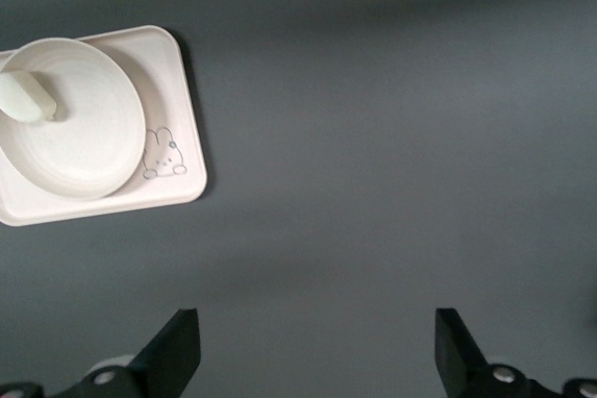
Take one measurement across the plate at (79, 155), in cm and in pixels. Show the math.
True size ≈ 20.4 cm
Edge pixels: (72, 40), (72, 198)
Size in the image = 198 − 40 = 158 px
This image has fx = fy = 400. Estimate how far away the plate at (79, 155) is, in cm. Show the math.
Distance from the camera = focal length × true size ÷ size in the image = 400 × 20.4 ÷ 158 = 51.6 cm
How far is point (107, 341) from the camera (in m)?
0.583
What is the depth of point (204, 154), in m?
0.520
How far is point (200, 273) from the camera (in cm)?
55.4
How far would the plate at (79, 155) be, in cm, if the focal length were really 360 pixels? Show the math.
Distance from the camera = focal length × true size ÷ size in the image = 360 × 20.4 ÷ 158 = 46.5 cm
